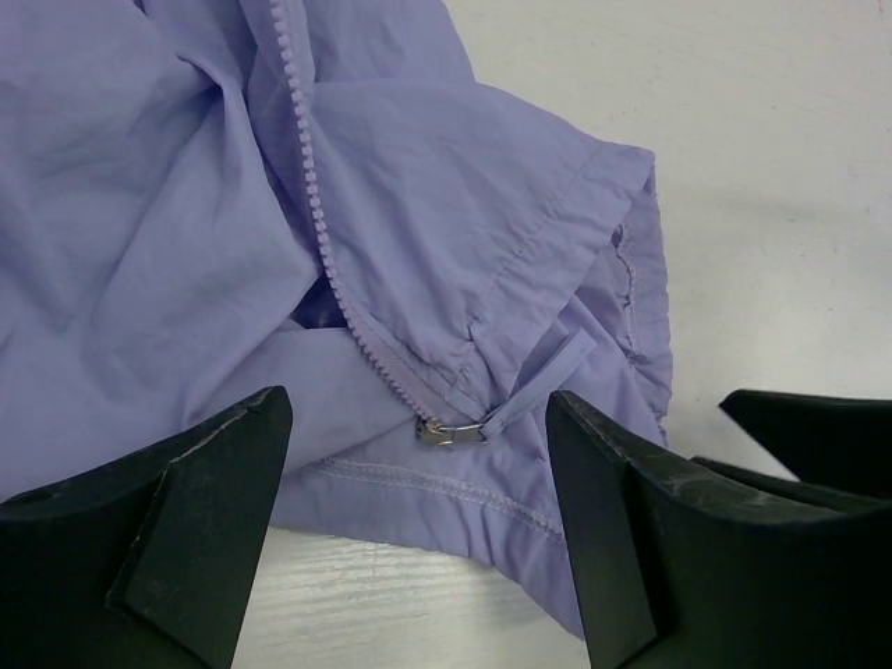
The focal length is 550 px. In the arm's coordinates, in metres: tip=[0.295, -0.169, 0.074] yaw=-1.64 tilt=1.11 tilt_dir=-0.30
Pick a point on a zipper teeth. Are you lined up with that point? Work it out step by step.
Zipper teeth: pixel (339, 298)
Where the gripper would land, going straight down: (374, 407)
Offset right in the picture ≈ -0.016 m
Offset up in the picture ≈ 0.032 m
Picture right, in the arm's axes = (cos(yaw), sin(yaw)) = (cos(-1.64), sin(-1.64)) = (-0.069, -0.998)
Picture up, in the arm's axes = (-sin(yaw), cos(yaw)) = (0.998, -0.069)
Move = offset right × picture right + offset up × picture up = -0.016 × (-0.069, -0.998) + 0.032 × (0.998, -0.069) = (0.033, 0.014) m
New position = tip + move = (0.295, -0.169) + (0.033, 0.014) = (0.328, -0.155) m
Length of the move = √(0.033² + 0.014²) = 0.036 m
Lined up (within 0.02 m)? 0.036 ≥ 0.02, so no
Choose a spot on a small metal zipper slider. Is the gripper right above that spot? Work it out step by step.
Small metal zipper slider: pixel (438, 432)
Where the gripper would land, going straight down: (374, 407)
Offset right in the picture ≈ 0.027 m
Offset up in the picture ≈ -0.007 m
Picture right, in the arm's axes = (cos(yaw), sin(yaw)) = (cos(-1.64), sin(-1.64)) = (-0.069, -0.998)
Picture up, in the arm's axes = (-sin(yaw), cos(yaw)) = (0.998, -0.069)
Move = offset right × picture right + offset up × picture up = 0.027 × (-0.069, -0.998) + (-0.007) × (0.998, -0.069) = (-0.009, -0.026) m
New position = tip + move = (0.295, -0.169) + (-0.009, -0.026) = (0.286, -0.195) m
Length of the move = √((-0.009)² + (-0.026)²) = 0.028 m
Lined up (within 0.02 m)? 0.028 ≥ 0.02, so no
